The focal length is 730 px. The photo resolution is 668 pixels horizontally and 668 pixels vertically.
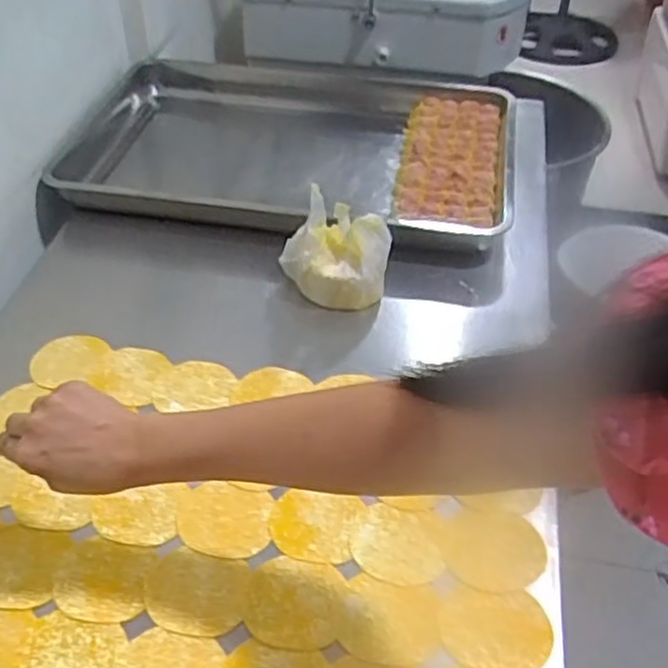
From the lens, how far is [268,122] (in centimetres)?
115.3

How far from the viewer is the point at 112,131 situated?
1096mm

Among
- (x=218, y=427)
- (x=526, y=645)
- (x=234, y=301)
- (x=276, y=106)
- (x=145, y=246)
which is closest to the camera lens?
(x=218, y=427)

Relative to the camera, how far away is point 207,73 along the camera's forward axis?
46.95 inches

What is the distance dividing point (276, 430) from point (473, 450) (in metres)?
0.134

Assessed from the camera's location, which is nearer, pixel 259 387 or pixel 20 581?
pixel 20 581

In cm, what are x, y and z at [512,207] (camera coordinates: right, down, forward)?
(21.7, -15.1, 93.1)

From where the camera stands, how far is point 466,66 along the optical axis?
4.501ft

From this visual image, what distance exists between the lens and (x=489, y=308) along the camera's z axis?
32.26 inches

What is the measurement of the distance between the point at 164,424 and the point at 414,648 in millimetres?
250

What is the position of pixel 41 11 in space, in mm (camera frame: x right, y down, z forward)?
(-383, -414, 983)

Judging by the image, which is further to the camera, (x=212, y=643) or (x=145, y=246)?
(x=145, y=246)

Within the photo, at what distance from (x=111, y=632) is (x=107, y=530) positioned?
94 mm

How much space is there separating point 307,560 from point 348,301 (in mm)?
322

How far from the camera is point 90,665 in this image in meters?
0.507

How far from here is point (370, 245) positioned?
80.6 centimetres

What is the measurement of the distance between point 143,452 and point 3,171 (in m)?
0.560

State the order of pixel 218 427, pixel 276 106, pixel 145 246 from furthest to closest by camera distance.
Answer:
1. pixel 276 106
2. pixel 145 246
3. pixel 218 427

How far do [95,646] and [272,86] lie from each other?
91.5 cm

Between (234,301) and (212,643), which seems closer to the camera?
(212,643)

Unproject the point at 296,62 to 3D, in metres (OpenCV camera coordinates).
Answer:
(-0.073, -0.493, 1.408)

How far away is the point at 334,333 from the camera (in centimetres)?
79.5

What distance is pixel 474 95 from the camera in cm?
111.8
